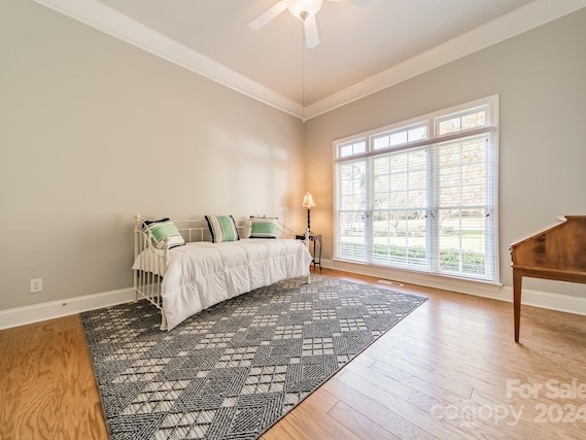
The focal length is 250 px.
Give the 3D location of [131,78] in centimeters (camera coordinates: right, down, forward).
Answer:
(-174, -151, 256)

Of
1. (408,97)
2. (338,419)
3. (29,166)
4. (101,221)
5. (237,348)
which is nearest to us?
(338,419)

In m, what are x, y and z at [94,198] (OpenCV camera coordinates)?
(-1.95, -0.21, 2.32)

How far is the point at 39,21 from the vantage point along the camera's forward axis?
205 cm

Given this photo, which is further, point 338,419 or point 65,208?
point 65,208

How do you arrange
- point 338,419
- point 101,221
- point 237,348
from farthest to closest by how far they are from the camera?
1. point 101,221
2. point 237,348
3. point 338,419

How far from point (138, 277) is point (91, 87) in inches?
76.7

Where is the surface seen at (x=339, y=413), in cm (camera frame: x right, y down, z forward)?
(21, 88, 113)

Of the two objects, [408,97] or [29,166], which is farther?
[408,97]

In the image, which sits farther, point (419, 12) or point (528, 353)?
point (419, 12)

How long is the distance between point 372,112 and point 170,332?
12.3 ft

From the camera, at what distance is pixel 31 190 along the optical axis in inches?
78.7

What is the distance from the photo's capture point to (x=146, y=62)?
8.78ft

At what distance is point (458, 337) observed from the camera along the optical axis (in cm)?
187

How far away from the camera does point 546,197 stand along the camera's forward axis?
2481 millimetres

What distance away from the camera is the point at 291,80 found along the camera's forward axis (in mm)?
3671

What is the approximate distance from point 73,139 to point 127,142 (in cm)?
44

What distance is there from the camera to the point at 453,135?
3001 mm

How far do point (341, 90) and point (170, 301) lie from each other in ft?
12.5

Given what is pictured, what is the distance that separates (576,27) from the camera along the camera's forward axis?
2.33 metres

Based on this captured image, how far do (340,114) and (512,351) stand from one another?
3.62 m

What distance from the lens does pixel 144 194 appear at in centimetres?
264

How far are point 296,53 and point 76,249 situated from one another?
3229 millimetres
